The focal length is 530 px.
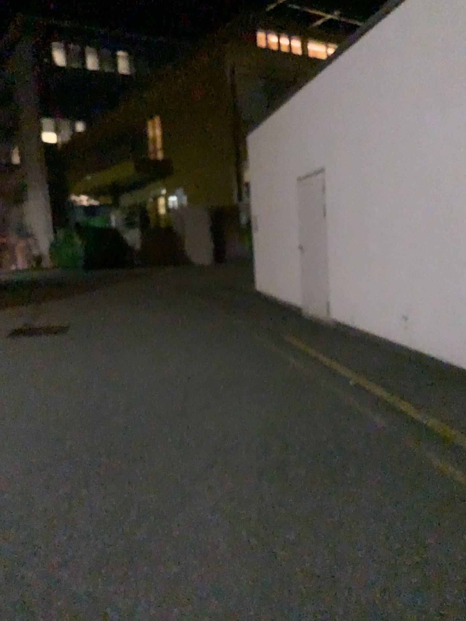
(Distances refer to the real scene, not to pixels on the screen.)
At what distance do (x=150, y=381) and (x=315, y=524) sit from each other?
2727 mm

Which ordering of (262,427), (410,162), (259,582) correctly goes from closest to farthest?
(259,582), (262,427), (410,162)

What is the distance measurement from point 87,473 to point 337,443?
157cm

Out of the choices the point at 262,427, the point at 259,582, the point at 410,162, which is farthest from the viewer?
the point at 410,162

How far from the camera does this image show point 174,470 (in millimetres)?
3107

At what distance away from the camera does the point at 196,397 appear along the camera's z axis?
14.6ft

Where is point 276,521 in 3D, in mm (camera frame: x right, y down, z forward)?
(216, 1053, 2553)

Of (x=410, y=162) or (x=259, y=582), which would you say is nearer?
(x=259, y=582)

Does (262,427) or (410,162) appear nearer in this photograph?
(262,427)

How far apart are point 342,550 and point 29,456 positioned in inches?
82.5

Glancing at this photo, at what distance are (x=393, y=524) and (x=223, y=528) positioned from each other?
807 mm

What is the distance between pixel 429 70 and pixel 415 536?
392 cm

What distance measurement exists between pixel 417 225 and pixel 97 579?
402 centimetres

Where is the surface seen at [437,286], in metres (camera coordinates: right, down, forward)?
(1.85, -0.16, 4.78)

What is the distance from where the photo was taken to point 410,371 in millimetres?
4914

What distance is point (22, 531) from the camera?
255 centimetres

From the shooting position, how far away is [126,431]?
3744 millimetres

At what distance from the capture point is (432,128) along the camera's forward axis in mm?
4586

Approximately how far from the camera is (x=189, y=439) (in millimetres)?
3564

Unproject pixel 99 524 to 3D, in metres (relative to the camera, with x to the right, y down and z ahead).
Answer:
(-0.65, 1.07, 2.58)

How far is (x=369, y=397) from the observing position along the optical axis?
4.27 m

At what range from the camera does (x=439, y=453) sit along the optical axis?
3.23m

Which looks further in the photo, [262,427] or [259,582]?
[262,427]
